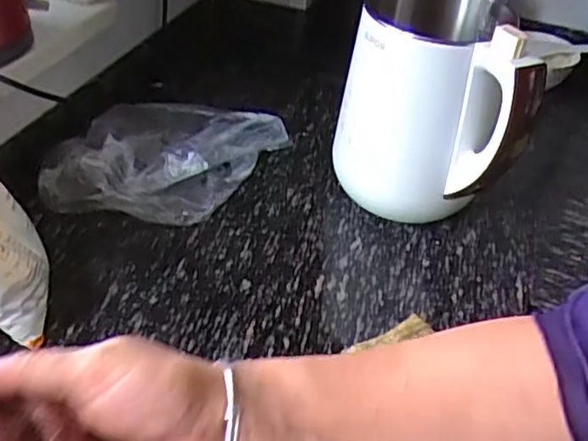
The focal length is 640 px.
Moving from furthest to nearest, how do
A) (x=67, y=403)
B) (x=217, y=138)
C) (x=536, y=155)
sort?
(x=536, y=155), (x=217, y=138), (x=67, y=403)

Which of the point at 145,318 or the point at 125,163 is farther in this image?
the point at 125,163

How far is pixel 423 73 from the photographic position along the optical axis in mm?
617

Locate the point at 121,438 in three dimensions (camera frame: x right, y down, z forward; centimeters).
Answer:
(-7.4, 9.3, 27.3)

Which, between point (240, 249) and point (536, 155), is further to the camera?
point (536, 155)

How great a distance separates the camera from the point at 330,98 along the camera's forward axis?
3.065 ft

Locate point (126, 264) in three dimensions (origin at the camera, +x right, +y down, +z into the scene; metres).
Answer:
(-0.173, 0.045, 0.660)

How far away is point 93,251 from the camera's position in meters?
0.67

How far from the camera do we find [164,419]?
27.4 centimetres

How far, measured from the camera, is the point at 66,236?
2.238 ft

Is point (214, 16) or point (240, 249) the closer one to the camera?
point (240, 249)

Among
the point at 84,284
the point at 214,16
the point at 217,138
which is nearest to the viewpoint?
the point at 84,284

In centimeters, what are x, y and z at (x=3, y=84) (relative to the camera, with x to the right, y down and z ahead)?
(-27.6, -12.9, 60.9)

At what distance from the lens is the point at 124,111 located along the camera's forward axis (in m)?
0.75

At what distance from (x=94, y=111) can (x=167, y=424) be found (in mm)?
542

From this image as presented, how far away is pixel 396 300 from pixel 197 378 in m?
0.39

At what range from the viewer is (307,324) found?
61.8cm

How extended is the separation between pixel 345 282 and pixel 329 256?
0.04 metres

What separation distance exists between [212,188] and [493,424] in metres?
0.50

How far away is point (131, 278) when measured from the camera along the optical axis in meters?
0.64

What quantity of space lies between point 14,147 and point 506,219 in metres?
0.56

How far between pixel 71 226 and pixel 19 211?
10.3 centimetres

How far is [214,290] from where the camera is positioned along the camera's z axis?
0.65 meters
